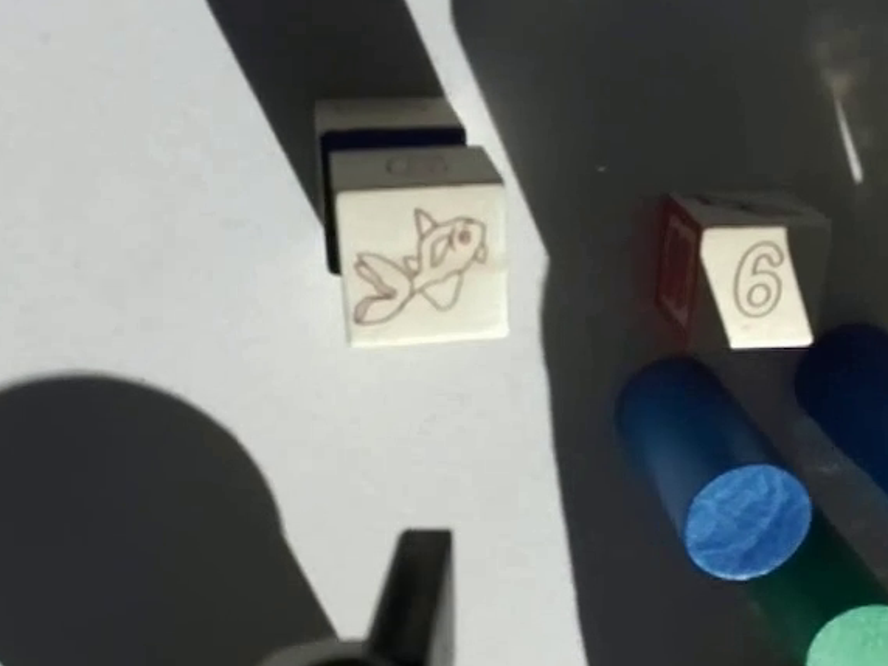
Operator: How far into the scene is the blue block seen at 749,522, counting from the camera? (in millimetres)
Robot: Around 245 mm.
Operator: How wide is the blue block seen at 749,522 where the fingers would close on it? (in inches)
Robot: Around 1.1 in across.
